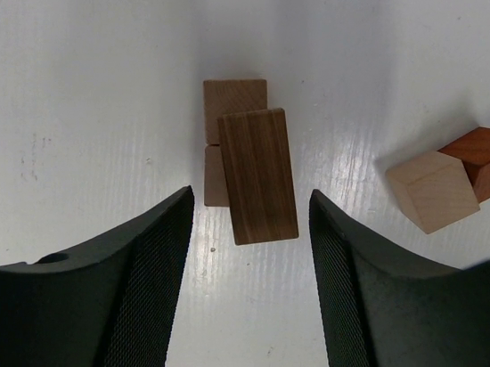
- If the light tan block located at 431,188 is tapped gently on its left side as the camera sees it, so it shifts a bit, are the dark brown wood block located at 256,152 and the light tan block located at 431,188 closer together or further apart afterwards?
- further apart
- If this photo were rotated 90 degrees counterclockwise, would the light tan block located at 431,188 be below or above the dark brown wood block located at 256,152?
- above
